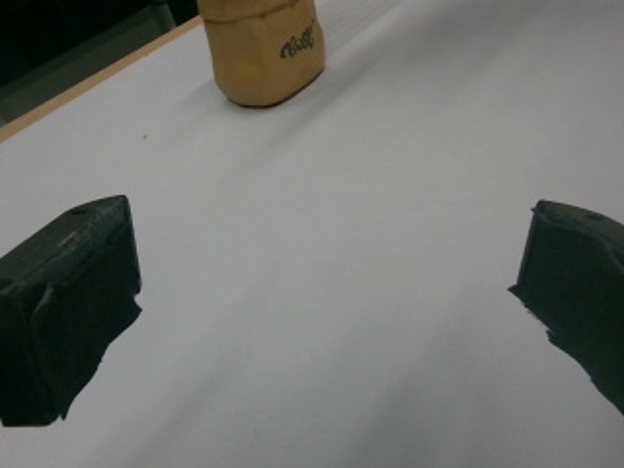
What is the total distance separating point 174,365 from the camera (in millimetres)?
164

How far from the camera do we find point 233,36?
26.7cm

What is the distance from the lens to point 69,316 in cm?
7.3

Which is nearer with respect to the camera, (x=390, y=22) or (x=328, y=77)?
(x=328, y=77)

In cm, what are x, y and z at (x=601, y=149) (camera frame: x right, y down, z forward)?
(13.7, -4.0, 20.4)

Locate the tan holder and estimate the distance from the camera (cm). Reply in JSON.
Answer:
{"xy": [264, 49], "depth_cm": 26.8}

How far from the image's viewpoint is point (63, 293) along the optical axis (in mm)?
71

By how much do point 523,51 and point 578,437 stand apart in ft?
0.817

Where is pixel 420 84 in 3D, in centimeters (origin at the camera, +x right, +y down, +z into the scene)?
(7.1, -9.8, 27.9)

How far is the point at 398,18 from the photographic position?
36.3 cm

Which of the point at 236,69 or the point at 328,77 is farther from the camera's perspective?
the point at 328,77

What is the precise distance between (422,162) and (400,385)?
123mm

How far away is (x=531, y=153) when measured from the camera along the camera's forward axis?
21.1 cm

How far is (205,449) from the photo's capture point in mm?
138

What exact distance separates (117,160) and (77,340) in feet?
0.804

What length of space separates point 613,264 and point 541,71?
0.237 metres

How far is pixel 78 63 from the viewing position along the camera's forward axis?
1.568 metres

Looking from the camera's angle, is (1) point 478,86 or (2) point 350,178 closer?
(2) point 350,178
